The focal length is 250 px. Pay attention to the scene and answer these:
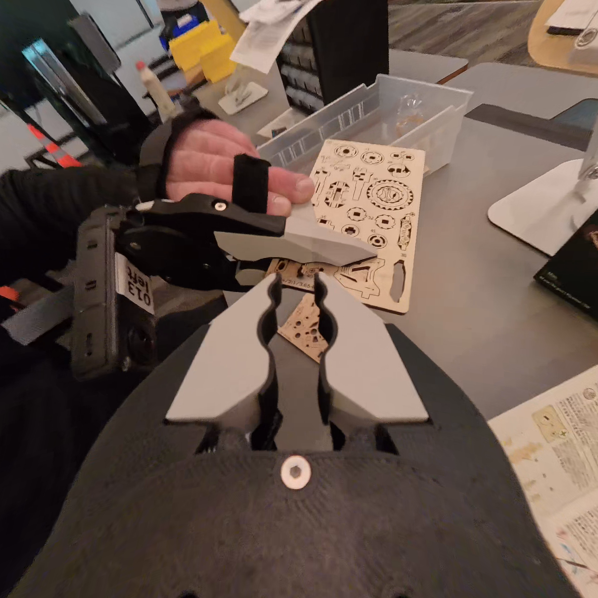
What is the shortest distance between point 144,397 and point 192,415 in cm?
1.6

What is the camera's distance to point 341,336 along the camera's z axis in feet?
0.29

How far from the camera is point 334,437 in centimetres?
27.1

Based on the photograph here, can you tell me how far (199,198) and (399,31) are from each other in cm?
388.1

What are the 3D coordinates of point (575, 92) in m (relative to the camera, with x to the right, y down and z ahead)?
(0.482, -0.360, 0.438)

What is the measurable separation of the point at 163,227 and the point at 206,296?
1.34m

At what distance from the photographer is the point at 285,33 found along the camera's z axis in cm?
43.9

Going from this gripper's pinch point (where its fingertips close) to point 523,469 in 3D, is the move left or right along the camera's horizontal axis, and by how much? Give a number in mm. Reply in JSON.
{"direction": "right", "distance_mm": 172}

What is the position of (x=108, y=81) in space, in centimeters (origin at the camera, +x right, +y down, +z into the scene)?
(-143.4, -163.8, 188.6)

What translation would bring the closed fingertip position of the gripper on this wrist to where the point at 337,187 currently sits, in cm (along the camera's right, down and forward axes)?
(2.8, -6.9, 3.7)

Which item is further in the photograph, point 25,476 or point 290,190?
point 25,476

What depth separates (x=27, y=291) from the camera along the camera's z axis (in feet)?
6.96

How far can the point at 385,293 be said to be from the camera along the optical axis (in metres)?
0.15

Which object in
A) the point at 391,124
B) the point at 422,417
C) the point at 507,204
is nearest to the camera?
the point at 422,417

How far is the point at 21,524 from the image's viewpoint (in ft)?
0.59

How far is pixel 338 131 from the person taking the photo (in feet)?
1.68

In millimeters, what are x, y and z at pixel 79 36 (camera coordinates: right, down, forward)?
(-1602, -1915, 1831)

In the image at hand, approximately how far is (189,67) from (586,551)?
6.943 ft

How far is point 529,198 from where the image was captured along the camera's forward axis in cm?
35.0

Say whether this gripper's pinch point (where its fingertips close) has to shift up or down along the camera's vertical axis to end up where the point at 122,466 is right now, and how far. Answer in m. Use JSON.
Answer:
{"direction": "down", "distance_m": 0.050}

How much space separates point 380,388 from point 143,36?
5240 mm

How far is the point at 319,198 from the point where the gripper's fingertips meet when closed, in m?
0.07

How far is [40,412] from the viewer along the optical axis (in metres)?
0.23

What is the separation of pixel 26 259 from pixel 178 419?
1.362ft

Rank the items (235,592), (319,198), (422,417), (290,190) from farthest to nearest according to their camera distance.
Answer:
(319,198) → (290,190) → (422,417) → (235,592)

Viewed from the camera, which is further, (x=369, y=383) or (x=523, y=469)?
(x=523, y=469)

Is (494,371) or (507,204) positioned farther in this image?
(507,204)
